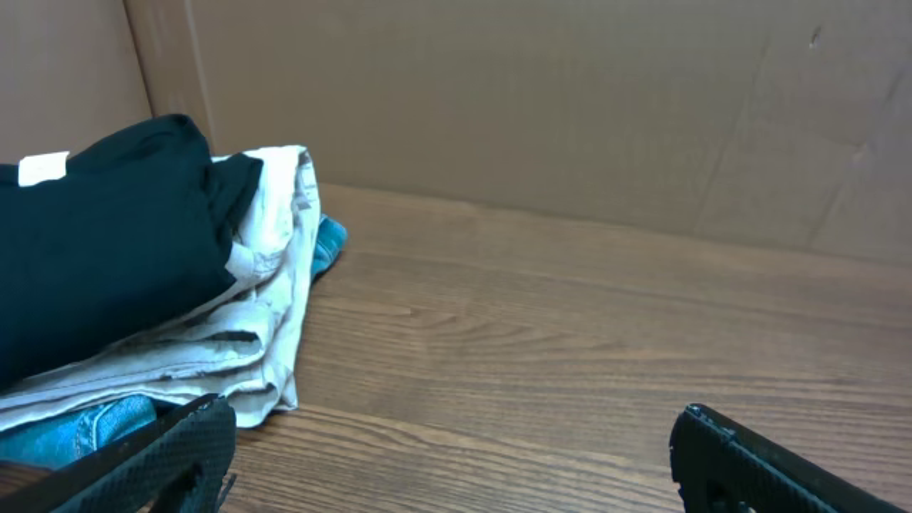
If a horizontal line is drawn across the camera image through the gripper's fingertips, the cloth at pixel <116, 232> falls above it.
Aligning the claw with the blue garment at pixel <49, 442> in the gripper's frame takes 200 mm left and 108 mm down.
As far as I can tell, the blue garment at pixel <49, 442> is 225 mm from the camera.
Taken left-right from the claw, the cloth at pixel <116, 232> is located 169 mm left.
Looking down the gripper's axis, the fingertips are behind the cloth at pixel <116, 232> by 138 mm.
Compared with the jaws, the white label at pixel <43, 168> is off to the left.
